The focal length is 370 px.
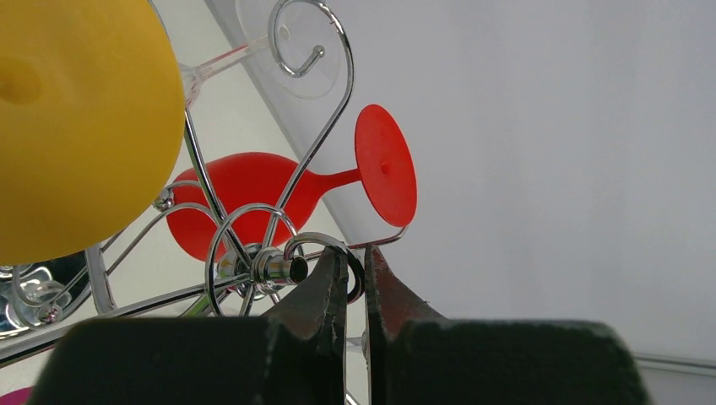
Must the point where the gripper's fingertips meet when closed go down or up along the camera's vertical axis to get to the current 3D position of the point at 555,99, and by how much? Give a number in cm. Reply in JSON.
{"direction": "up", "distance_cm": 16.4}

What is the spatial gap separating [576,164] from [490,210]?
161 mm

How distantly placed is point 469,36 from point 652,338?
67.1 centimetres

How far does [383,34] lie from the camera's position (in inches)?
21.09

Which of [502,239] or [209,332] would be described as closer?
[209,332]

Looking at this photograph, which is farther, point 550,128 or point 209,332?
point 550,128

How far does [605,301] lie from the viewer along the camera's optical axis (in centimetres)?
68.6

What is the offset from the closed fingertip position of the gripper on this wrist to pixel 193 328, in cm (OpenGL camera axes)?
(-1.4, 0.7, 11.6)

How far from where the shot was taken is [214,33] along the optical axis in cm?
60.5

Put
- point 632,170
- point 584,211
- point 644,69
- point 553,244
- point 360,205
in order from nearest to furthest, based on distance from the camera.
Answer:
1. point 644,69
2. point 632,170
3. point 584,211
4. point 553,244
5. point 360,205

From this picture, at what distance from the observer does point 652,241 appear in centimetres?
57.7

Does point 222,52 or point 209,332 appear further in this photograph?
point 222,52

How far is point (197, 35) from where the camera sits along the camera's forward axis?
1.883ft

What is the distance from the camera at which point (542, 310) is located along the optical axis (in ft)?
2.523

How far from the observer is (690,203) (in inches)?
20.48

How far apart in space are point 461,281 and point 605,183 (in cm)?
35.8

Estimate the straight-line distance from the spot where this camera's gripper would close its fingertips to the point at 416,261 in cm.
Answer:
68.6

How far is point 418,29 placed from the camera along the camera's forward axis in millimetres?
513

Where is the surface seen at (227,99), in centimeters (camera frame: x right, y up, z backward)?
(-22.9, 18.0, -61.7)

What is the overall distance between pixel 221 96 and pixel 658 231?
0.730m

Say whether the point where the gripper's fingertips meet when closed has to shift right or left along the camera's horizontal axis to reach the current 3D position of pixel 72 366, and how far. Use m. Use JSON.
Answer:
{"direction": "left", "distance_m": 0.023}

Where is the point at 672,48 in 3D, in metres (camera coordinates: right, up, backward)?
(0.356, 0.182, -0.416)

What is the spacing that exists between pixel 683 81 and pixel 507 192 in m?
0.266

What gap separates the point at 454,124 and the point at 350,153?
0.219 meters

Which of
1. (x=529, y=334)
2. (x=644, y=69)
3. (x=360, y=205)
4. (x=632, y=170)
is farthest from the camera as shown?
(x=360, y=205)

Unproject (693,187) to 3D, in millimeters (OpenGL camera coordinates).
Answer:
(461, 26, -504)

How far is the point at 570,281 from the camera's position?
2.263 feet
